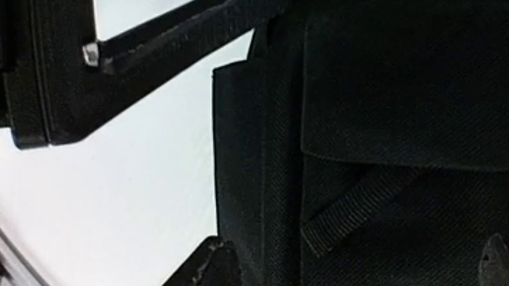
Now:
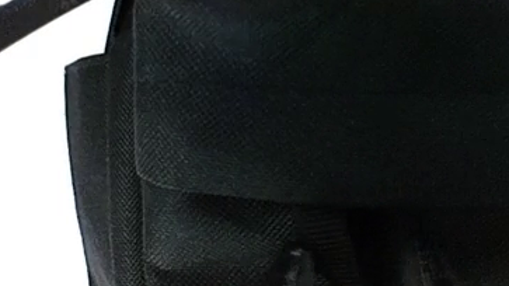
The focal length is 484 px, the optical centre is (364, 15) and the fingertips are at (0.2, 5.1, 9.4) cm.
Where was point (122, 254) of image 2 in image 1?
[272, 221]
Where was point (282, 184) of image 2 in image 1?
[424, 153]
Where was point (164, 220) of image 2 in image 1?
[322, 186]
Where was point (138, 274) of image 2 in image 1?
[287, 236]
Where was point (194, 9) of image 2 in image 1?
[350, 26]
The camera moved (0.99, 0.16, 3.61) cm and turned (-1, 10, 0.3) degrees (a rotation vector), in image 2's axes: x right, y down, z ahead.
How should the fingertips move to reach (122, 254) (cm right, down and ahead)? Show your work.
Same point in image 1: (272, 221)
Lens distortion: too large to triangulate
Estimated depth ≈ 10.7 cm
Right of the camera ≈ -6.4 cm
Down from the camera ≈ 6.4 cm
Offset = (right, down, depth) - fingertips = (-6.4, 6.4, 10.7) - (0.2, 5.1, 9.4) = (-6.6, 1.3, 1.3) cm
Would the fingertips close on that exact spot? no
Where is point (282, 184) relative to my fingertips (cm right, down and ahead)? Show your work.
Same point in image 1: (424, 153)
Lens distortion: too large to triangulate
Estimated depth ≈ 8.9 cm
Right of the camera ≈ -1.6 cm
Down from the camera ≈ 3.3 cm
Offset = (right, down, depth) - fingertips = (-1.6, 3.3, 8.9) - (0.2, 5.1, 9.4) = (-1.8, -1.8, -0.5) cm
Would the fingertips close on that exact spot? no
